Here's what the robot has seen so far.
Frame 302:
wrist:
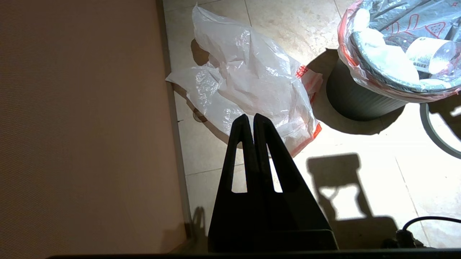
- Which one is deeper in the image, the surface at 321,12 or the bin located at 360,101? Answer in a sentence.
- For the bin located at 360,101 versus the surface at 321,12, the deeper object is the surface at 321,12.
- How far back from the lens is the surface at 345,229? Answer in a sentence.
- The photo places the surface at 345,229 at a depth of 0.636 m.
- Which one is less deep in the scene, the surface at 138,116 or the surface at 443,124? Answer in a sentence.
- The nearer to the camera, of the surface at 138,116 and the surface at 443,124, is the surface at 138,116.
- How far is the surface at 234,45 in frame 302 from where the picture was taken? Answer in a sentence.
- Along the camera's viewing axis, the surface at 234,45 in frame 302 is 0.629 m out.
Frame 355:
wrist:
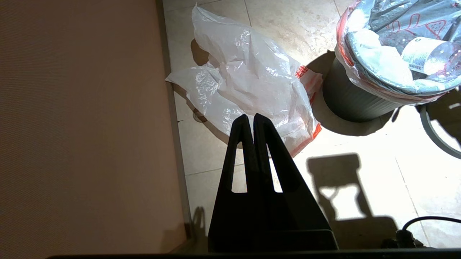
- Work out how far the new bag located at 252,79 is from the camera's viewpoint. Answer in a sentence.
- The estimated depth of the new bag located at 252,79 from the camera is 0.584 m.
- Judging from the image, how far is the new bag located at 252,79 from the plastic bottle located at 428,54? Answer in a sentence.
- The distance of the new bag located at 252,79 from the plastic bottle located at 428,54 is about 0.351 m.
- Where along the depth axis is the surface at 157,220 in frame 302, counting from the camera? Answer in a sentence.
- In camera coordinates, the surface at 157,220 in frame 302 has a depth of 0.450 m.
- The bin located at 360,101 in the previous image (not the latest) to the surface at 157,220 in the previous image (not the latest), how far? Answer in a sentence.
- The 3D distance between the bin located at 360,101 in the previous image (not the latest) and the surface at 157,220 in the previous image (not the latest) comes to 0.527 m.
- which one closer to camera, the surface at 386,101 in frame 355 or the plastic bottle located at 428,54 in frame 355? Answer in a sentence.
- Of the surface at 386,101 in frame 355 and the plastic bottle located at 428,54 in frame 355, the lower depth value goes to the plastic bottle located at 428,54 in frame 355.
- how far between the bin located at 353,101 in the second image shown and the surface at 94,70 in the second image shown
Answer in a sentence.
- In the real scene, the bin located at 353,101 in the second image shown and the surface at 94,70 in the second image shown are separated by 0.556 m, point to point.
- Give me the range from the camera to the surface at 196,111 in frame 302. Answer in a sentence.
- The distance from the camera to the surface at 196,111 in frame 302 is 0.769 m.
